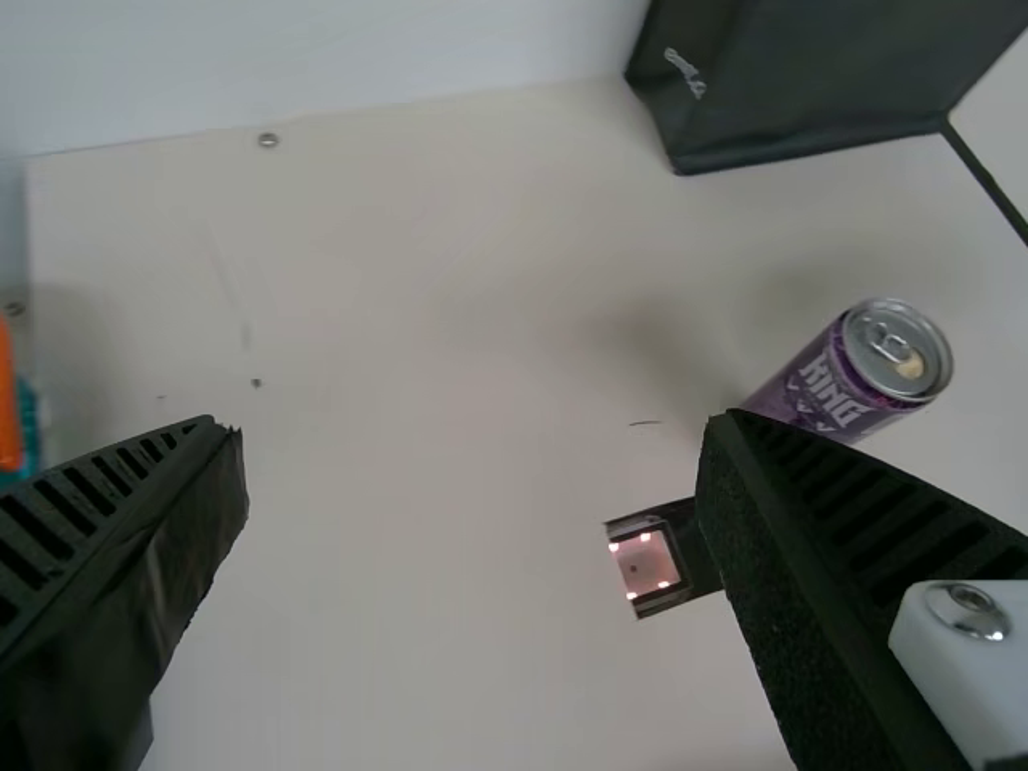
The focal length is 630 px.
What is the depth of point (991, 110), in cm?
56.7
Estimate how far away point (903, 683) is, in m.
0.063
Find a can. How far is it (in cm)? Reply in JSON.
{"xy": [855, 375], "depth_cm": 28.9}
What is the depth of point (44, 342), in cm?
39.7
